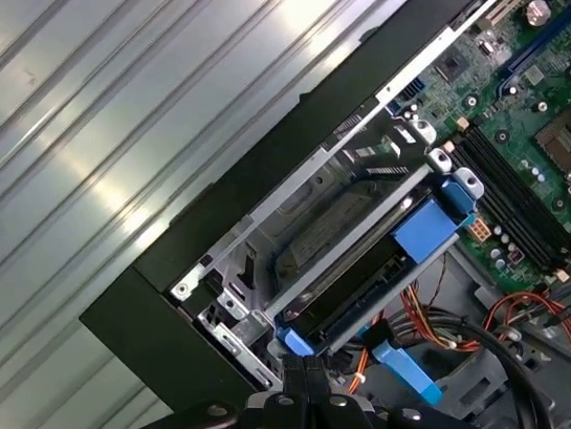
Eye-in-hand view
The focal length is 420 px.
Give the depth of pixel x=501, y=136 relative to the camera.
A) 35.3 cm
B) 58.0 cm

A

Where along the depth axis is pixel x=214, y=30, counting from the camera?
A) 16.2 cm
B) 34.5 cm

B

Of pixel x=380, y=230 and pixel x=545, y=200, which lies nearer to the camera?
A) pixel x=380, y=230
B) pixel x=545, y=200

A

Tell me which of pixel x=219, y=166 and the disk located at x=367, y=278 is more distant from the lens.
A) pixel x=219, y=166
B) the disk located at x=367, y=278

A

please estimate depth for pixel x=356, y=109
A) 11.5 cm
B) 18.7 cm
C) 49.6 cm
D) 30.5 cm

B

